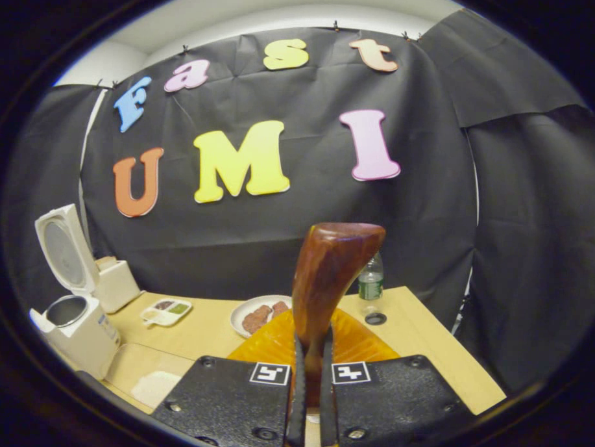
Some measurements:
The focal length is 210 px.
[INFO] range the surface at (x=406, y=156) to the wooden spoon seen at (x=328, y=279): 0.745 m.
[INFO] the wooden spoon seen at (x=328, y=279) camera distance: 0.080 m.
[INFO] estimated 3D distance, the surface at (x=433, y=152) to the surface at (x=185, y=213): 0.975 m.
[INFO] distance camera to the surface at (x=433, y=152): 0.626 m.
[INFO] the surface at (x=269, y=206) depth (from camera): 0.700 m.
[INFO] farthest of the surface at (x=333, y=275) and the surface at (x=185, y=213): The surface at (x=185, y=213).
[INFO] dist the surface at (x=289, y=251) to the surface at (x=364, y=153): 0.462 m.
